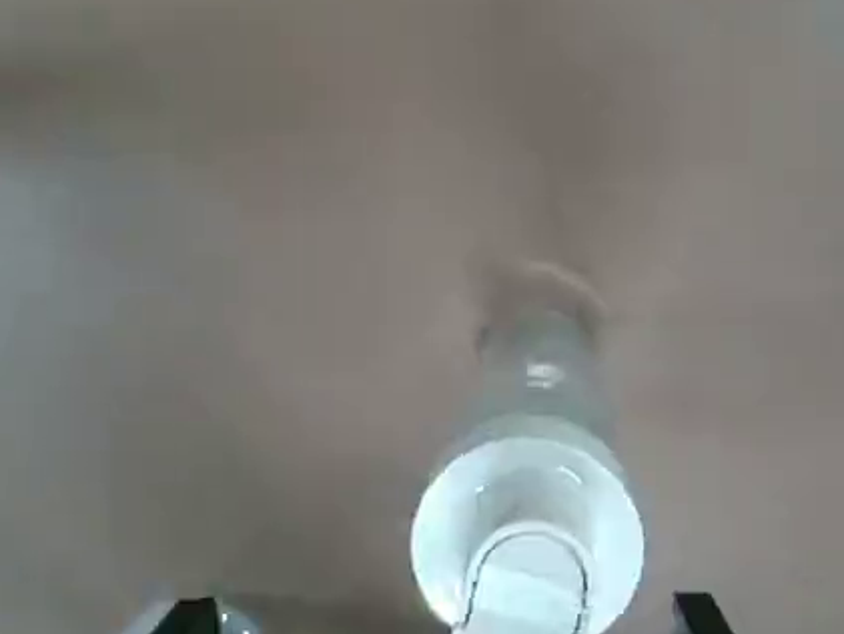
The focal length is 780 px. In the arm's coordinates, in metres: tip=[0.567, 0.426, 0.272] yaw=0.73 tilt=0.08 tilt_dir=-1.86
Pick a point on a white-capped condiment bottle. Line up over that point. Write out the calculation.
White-capped condiment bottle: at (528, 536)
Going straight down, the gripper lands at: (464, 563)
Offset right in the image: about 0.014 m
Offset up in the image: about 0.006 m
Image right, in the arm's axes = (cos(yaw), sin(yaw)) = (cos(0.73), sin(0.73)) = (0.745, 0.667)
Image up, in the arm's axes = (-sin(yaw), cos(yaw)) = (-0.667, 0.745)
Move = offset right * image right + offset up * image up = 0.014 * (0.745, 0.667) + 0.006 * (-0.667, 0.745) = (0.006, 0.014) m
Goal = tip + move = (0.567, 0.426) + (0.006, 0.014) = (0.573, 0.440) m
Distance to move = sqrt(0.006^2 + 0.014^2) = 0.015 m
Lined up before moving (within 0.02 m)? 0.015 < 0.02, so yes
